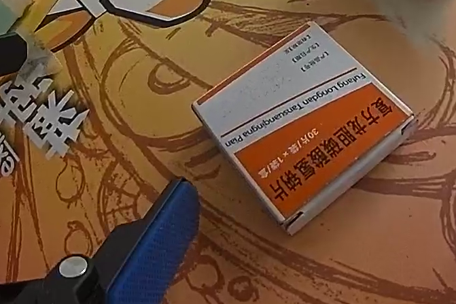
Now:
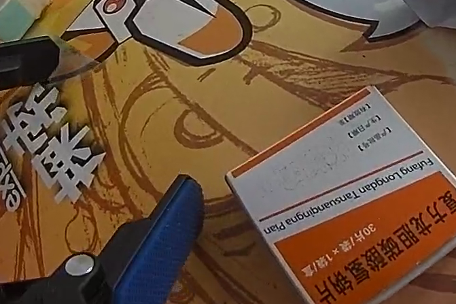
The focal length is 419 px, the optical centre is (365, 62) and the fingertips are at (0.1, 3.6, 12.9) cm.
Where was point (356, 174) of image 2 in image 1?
[300, 90]
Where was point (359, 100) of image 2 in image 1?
[301, 33]
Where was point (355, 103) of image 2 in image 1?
[298, 35]
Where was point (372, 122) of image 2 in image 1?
[312, 48]
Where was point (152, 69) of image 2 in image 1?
[126, 35]
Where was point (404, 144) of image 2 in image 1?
[340, 63]
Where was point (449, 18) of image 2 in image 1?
out of view
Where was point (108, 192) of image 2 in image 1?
[92, 142]
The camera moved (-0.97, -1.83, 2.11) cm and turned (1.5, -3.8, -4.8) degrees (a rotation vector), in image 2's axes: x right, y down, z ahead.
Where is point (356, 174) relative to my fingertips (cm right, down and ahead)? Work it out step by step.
In image 1: (300, 90)
Lens distortion: small
Corrected for the turn = (300, 90) rotated by (-1.5, 3.8, 4.8) degrees = (326, 96)
Shift in y = 96 - 174 = -78 px
Pixels from centre = 96 - 62 = 34 px
Depth = (focal length · move down - pixels from centre · move ahead) / shift = (419 · (-1.83) - 34 · 2.11) / (-78) = (-766.77 - 71.74) / (-78) = -838.51 / (-78) = 10.8 cm
Right of the camera = (x - centre x) · depth / focal length = (356 - 365) · 10.8 / 419 = -0.2 cm
Down from the camera = (y - centre y) · depth / focal length = (174 - 62) · 10.8 / 419 = 2.9 cm
From the fingertips = (right, down, depth) - fingertips = (-0.2, 2.9, 10.8) - (0.1, 3.6, 12.9) = (-0.3, -0.7, -2.1) cm
Is that point where the fingertips would close? maybe
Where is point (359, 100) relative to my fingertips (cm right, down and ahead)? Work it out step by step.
In image 1: (301, 33)
Lens distortion: small
Corrected for the turn = (301, 33) rotated by (-1.5, 3.8, 4.8) degrees = (331, 40)
Shift in y = 40 - 100 = -60 px
Pixels from centre = 40 - 62 = -22 px
Depth = (focal length · move down - pixels from centre · move ahead) / shift = (419 · (-1.83) - (-22) · 2.11) / (-60) = (-766.77 - (-46.42)) / (-60) = -720.35 / (-60) = 12.0 cm
Right of the camera = (x - centre x) · depth / focal length = (359 - 365) · 12.0 / 419 = -0.2 cm
Down from the camera = (y - centre y) · depth / focal length = (100 - 62) · 12.0 / 419 = 1.1 cm
From the fingertips = (right, down, depth) - fingertips = (-0.2, 1.1, 12.0) - (0.1, 3.6, 12.9) = (-0.3, -2.5, -0.9) cm
Is that point where the fingertips would close? no
